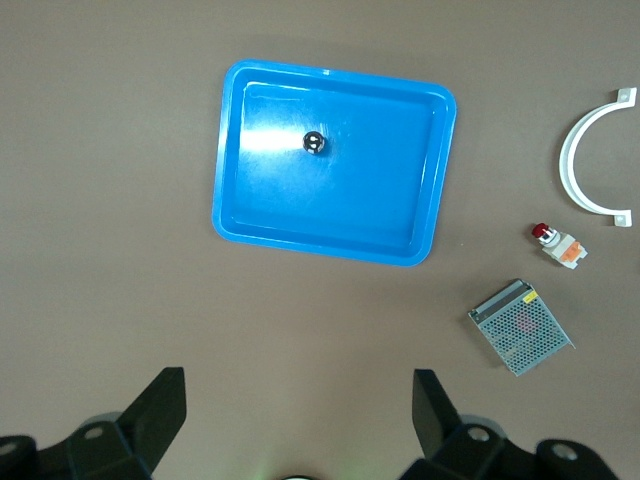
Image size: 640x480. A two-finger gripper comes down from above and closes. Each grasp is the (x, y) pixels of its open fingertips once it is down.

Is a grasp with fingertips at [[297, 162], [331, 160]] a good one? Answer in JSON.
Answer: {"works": false, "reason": "slips"}

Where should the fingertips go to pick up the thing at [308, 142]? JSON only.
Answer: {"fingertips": [[300, 154], [328, 133]]}

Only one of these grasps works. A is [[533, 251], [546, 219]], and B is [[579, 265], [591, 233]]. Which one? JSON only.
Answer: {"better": "A", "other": "slips"}

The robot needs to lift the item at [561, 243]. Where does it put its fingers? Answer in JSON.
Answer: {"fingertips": [[540, 258], [566, 228]]}

